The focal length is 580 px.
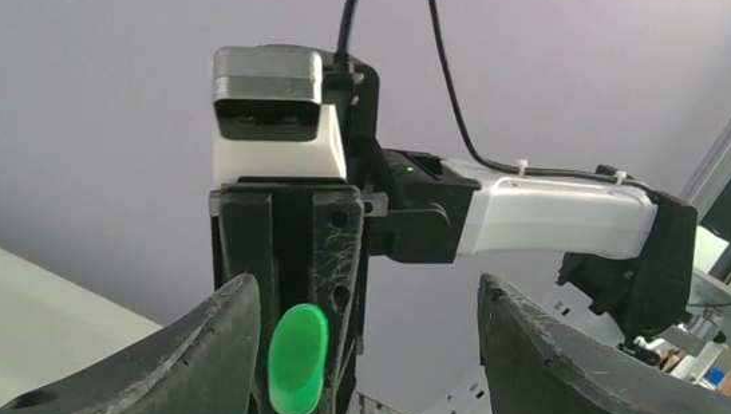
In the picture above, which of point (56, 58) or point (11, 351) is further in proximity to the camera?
point (56, 58)

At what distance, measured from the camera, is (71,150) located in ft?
2.482

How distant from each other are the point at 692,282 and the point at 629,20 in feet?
1.380

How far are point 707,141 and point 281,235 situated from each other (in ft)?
2.460

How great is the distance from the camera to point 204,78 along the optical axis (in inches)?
29.29

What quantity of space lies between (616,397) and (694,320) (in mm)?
1067

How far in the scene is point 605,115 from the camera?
0.777 m

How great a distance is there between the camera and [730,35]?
75.9 centimetres

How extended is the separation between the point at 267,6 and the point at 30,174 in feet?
1.257

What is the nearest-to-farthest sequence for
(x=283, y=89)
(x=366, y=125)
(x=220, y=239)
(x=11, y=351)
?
1. (x=283, y=89)
2. (x=220, y=239)
3. (x=366, y=125)
4. (x=11, y=351)

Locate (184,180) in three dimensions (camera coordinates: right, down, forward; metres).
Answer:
(-0.242, -0.036, 0.772)

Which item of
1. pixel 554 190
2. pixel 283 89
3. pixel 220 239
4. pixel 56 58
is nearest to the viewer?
pixel 283 89

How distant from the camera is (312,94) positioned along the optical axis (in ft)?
0.743

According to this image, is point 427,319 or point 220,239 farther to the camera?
point 427,319

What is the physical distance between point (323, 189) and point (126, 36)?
1.941 ft

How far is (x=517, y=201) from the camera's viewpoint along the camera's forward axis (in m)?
0.392

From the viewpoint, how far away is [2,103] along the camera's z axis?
2.428 ft

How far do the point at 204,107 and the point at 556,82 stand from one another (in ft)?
1.526

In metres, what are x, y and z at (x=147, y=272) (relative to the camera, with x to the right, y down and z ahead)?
(-0.301, 0.091, 0.797)

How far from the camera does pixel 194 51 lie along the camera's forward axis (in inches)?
29.00

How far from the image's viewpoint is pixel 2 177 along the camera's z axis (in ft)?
2.493

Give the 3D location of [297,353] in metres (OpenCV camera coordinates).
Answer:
(-0.019, 0.041, 0.161)

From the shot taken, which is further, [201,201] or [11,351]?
[201,201]
